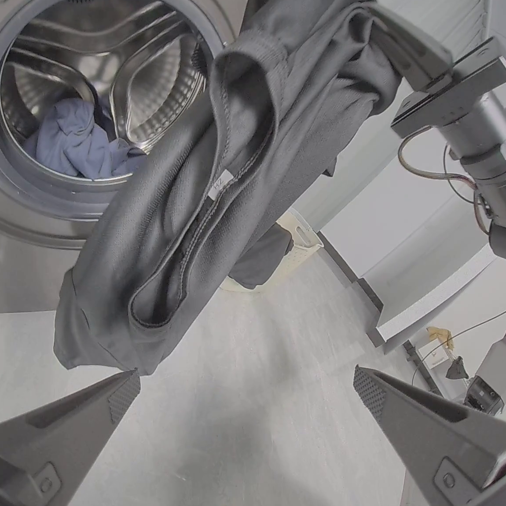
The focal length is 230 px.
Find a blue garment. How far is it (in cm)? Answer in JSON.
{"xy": [67, 144], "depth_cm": 32.2}
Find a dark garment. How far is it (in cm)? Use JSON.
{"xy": [258, 263], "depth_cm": 73.3}
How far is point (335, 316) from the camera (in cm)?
143.2
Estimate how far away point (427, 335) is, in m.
1.875
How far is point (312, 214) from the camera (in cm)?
208.7
